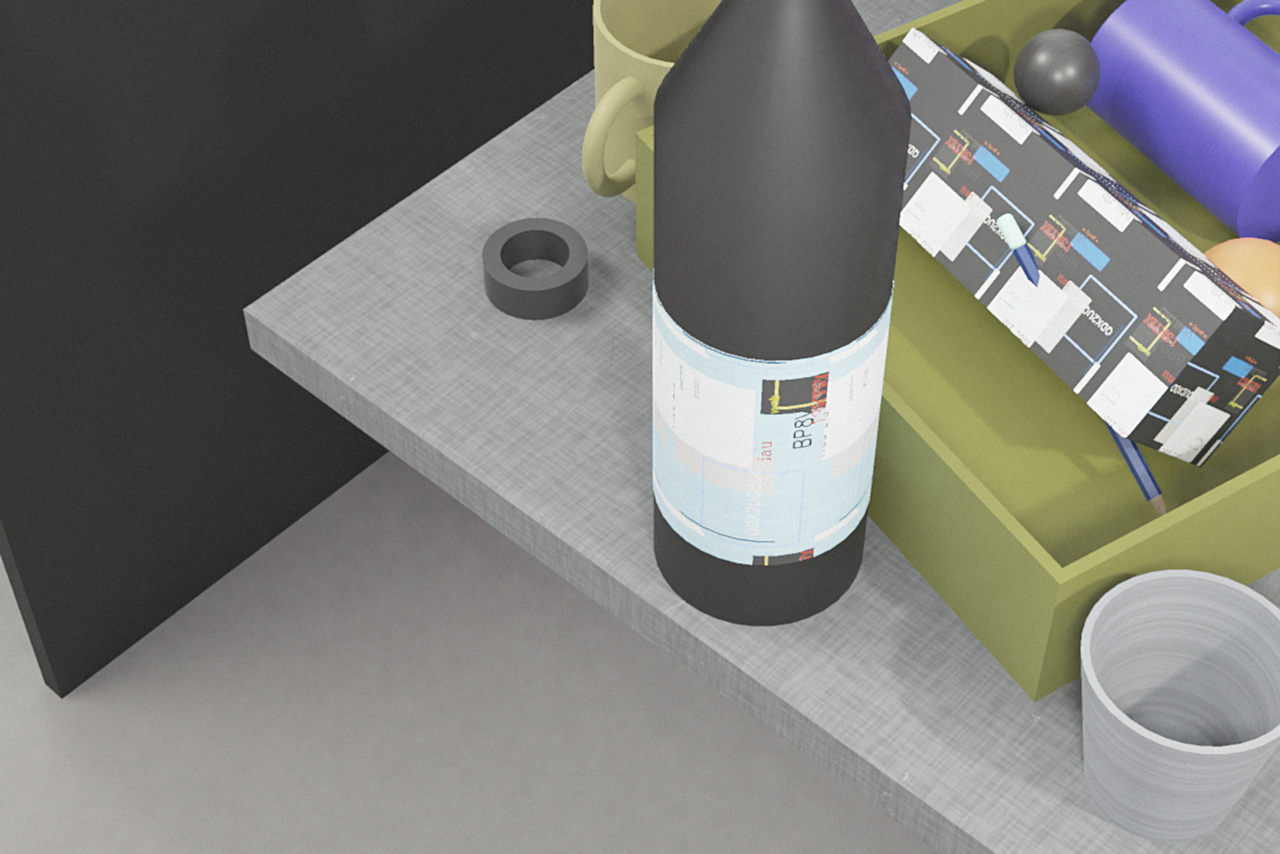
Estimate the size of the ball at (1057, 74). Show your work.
Physical span ≈ 3.9 cm
Endpoints: (1057, 29), (1057, 115)
Span in the image = 115 − 29 = 86 px
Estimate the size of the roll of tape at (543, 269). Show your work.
Physical span ≈ 4.7 cm
Endpoints: (483, 269), (587, 269)
Span in the image = 587 − 483 = 104 px
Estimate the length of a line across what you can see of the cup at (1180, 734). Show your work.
Physical span ≈ 10.1 cm
Endpoints: (1180, 570), (1180, 841)
Span in the image = 841 − 570 = 271 px
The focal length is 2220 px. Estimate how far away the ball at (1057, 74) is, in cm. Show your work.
Distance from the camera = focal length × physical span ÷ span in the image = 2220 × 3.9 ÷ 86 = 100.7 cm
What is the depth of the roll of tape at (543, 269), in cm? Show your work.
Distance from the camera = focal length × physical span ÷ span in the image = 2220 × 4.7 ÷ 104 = 100.3 cm
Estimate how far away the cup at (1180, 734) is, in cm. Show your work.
Distance from the camera = focal length × physical span ÷ span in the image = 2220 × 10.1 ÷ 271 = 82.7 cm
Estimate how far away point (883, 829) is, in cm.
153.2
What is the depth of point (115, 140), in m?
1.358
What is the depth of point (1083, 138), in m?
1.095
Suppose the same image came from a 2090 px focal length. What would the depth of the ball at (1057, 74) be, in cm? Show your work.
Distance from the camera = focal length × physical span ÷ span in the image = 2090 × 3.9 ÷ 86 = 94.8 cm
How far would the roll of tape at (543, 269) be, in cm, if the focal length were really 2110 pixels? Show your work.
Distance from the camera = focal length × physical span ÷ span in the image = 2110 × 4.7 ÷ 104 = 95.4 cm
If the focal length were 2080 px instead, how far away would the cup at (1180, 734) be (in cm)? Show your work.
Distance from the camera = focal length × physical span ÷ span in the image = 2080 × 10.1 ÷ 271 = 77.5 cm
